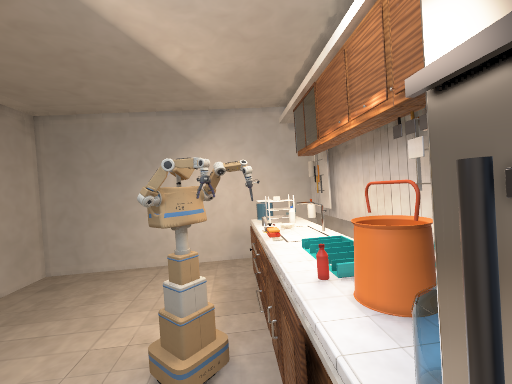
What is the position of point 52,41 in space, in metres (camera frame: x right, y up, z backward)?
(-2.087, 1.543, -2.540)

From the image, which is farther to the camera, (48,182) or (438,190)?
(48,182)

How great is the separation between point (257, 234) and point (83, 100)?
3701 mm

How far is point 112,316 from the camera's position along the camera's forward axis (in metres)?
2.950

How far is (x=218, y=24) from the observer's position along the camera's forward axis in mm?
2453

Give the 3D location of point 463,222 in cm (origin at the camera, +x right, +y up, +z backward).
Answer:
(22.5, -3.3, -26.8)

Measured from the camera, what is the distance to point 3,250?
388.6 cm

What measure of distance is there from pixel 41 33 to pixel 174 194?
7.236ft

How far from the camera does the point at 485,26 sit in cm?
31.2

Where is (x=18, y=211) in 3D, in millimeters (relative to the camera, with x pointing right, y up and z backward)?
(-4032, -331, -4205)

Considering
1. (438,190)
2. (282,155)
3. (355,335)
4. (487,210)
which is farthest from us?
(282,155)

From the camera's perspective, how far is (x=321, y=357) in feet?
2.604

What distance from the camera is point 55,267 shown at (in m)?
4.720

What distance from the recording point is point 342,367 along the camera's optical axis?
67.0 centimetres

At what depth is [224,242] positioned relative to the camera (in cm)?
501.4

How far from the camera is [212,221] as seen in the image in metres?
4.989

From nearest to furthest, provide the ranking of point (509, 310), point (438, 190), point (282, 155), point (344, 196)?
point (509, 310) < point (438, 190) < point (344, 196) < point (282, 155)

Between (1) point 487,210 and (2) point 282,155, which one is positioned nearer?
(1) point 487,210

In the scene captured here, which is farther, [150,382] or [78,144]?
[78,144]

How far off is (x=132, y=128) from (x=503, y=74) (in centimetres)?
539.5

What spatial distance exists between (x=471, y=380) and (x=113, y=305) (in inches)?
152.26

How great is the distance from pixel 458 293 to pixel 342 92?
2252mm

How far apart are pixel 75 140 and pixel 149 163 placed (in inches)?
56.30
